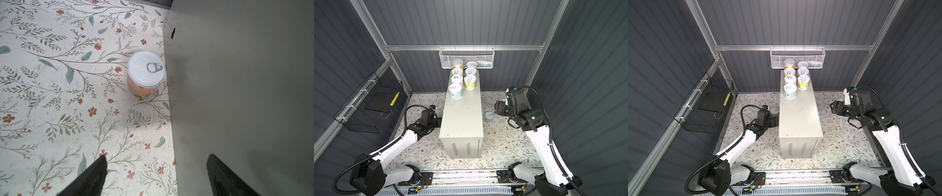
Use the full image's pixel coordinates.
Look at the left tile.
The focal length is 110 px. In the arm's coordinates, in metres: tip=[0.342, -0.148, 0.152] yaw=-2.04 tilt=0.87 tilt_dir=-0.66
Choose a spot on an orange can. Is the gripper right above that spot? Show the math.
Orange can: at (146, 74)
Spot straight below the gripper: (140, 152)
Offset right in the picture ≈ -0.003 m
Offset up in the picture ≈ 0.129 m
Picture right, in the arm's axes = (cos(yaw), sin(yaw)) = (cos(-2.04), sin(-2.04)) = (-0.452, -0.892)
Picture up, in the arm's axes = (-sin(yaw), cos(yaw)) = (0.892, -0.452)
Move = offset right × picture right + offset up × picture up = -0.003 × (-0.452, -0.892) + 0.129 × (0.892, -0.452) = (0.116, -0.056) m
New position = tip + move = (0.342, -0.148) + (0.116, -0.056) = (0.458, -0.204) m
Distance to move = √(0.116² + (-0.056)²) = 0.129 m
Lined up (within 0.02 m)? 0.129 ≥ 0.02, so no
